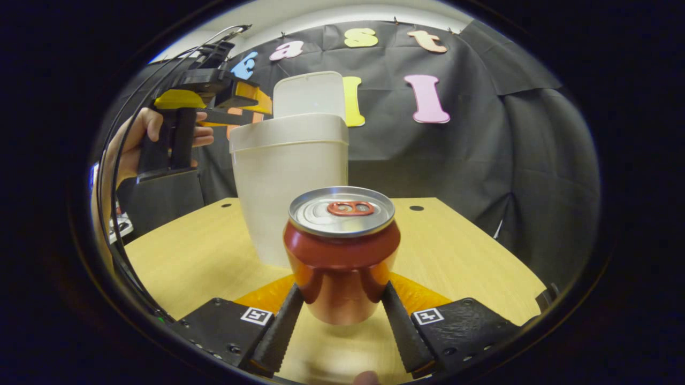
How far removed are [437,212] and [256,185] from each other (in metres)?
0.56

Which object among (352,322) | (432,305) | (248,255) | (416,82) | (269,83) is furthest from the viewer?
(269,83)

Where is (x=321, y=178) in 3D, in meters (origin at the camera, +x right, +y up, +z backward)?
(-0.034, 0.035, -0.248)

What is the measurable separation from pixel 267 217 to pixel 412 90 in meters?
0.77

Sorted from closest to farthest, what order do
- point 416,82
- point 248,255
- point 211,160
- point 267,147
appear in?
1. point 267,147
2. point 248,255
3. point 416,82
4. point 211,160

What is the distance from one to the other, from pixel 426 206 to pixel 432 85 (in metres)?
0.61

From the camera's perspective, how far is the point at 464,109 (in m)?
0.51

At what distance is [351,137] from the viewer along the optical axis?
68.5 cm

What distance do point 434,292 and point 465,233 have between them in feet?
1.31

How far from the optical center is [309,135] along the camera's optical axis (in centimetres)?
22.1

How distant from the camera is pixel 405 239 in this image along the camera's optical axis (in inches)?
15.67

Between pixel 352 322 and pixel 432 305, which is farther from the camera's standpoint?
pixel 352 322

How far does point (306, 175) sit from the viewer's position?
24.3cm

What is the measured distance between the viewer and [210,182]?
2.870ft

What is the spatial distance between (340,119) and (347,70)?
66.4 centimetres

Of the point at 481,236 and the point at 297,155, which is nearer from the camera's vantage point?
the point at 297,155

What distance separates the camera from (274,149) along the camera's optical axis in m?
0.23

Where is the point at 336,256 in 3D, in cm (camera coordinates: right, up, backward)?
(-0.4, -2.9, -7.2)

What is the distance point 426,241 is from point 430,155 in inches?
17.66

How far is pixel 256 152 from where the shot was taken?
9.06 inches

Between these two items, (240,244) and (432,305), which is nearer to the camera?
(432,305)

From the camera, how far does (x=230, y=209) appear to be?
64.3cm

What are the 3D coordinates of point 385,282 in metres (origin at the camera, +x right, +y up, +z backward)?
(0.027, -0.063, -0.099)
